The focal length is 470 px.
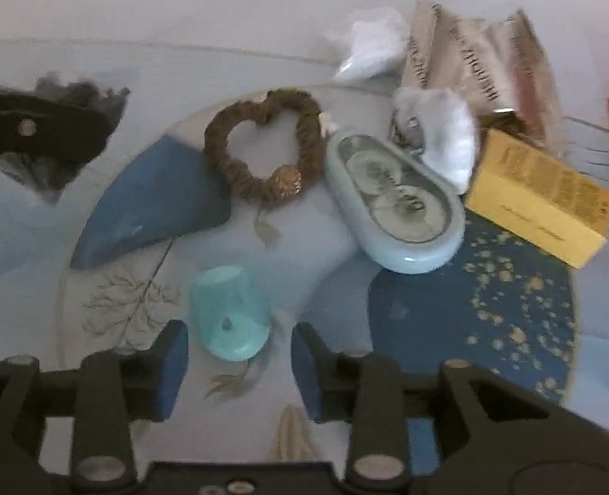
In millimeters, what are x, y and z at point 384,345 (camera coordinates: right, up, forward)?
(34, -41, 192)

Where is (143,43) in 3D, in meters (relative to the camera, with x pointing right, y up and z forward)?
(-0.114, 0.148, 0.303)

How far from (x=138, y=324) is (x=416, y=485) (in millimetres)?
164

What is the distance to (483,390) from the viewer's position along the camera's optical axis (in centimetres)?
8.5

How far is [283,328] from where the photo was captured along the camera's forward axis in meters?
0.195

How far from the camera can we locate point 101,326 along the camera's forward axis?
19.5 centimetres

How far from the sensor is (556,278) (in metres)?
0.207

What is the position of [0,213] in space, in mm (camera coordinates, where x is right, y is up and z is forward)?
(-171, 18, 227)

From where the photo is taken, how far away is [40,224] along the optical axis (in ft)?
0.733

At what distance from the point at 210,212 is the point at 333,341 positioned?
0.087m

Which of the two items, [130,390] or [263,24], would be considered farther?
[263,24]

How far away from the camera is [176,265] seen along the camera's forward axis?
0.211m

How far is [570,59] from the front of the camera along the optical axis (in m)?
0.298

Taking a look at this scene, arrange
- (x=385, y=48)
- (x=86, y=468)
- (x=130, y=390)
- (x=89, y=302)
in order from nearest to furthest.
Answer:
(x=86, y=468) < (x=130, y=390) < (x=89, y=302) < (x=385, y=48)

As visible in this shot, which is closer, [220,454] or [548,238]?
[220,454]

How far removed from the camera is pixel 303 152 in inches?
9.08

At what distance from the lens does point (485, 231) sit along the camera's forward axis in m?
0.220

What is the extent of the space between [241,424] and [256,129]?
156 mm

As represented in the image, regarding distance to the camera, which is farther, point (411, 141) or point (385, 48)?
point (385, 48)

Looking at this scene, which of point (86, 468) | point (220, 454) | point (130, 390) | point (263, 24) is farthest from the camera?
point (263, 24)

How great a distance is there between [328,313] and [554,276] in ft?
0.374

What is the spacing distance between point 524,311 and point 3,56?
1.350ft

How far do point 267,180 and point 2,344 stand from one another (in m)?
0.154
